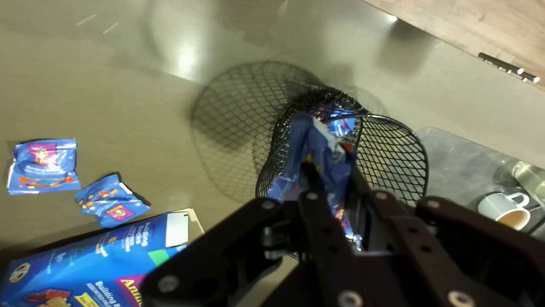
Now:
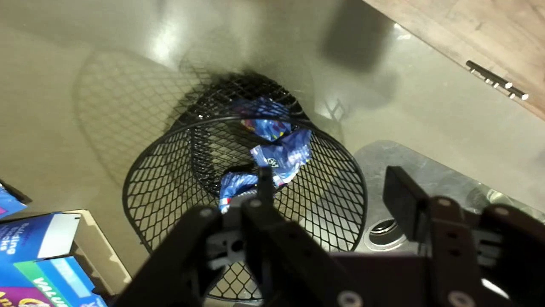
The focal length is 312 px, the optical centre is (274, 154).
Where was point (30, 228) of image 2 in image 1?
[154, 225]
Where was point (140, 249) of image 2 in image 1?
hidden
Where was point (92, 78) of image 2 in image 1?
[206, 102]
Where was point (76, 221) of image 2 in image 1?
[186, 217]
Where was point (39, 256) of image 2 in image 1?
[166, 245]
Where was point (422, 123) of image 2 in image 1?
[457, 110]
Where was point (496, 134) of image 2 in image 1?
[519, 113]
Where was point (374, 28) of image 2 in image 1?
[417, 41]
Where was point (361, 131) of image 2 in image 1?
[408, 122]
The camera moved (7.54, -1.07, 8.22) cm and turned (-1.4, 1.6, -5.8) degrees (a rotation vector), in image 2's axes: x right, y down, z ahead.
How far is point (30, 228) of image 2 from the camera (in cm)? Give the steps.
In image 1: (154, 225)
Lens distortion: small
Without the rotation = (154, 225) rotated by (1.4, -1.6, 5.8) degrees = (138, 205)
Disparity in x = 138 - 30 = 108 px
Pixels from centre = 138 - 274 = -136 px
Depth = (focal length × move right - pixels from centre × move ahead) / disparity = (312 × 7.54 - (-136) × 8.22) / 108 = (2352.48 - (-1117.92)) / 108 = 3470.4 / 108 = 32.1 cm
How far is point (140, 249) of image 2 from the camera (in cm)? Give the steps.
In image 1: hidden, so can't triangulate
Depth ≈ 39.7 cm
